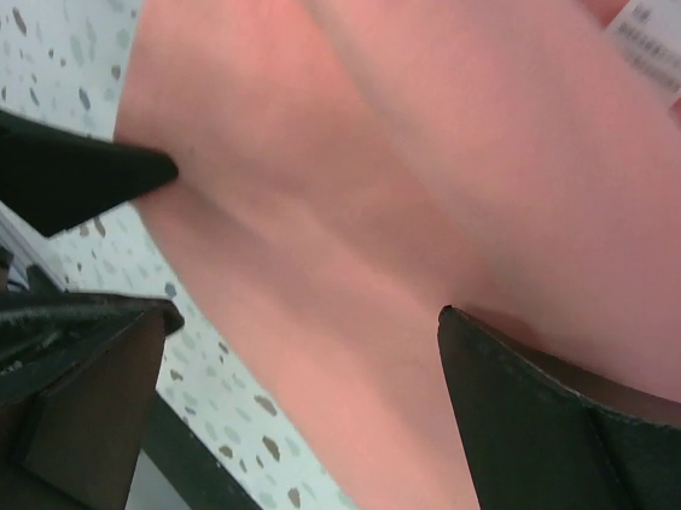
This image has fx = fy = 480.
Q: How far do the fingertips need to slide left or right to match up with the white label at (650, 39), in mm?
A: 87mm right.
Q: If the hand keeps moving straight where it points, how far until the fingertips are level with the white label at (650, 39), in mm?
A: Approximately 35mm.
